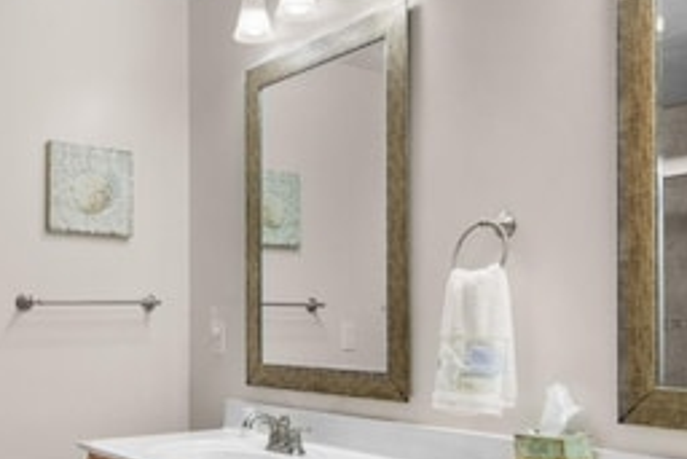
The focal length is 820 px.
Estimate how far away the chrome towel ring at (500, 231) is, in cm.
182.9
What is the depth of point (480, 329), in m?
1.775
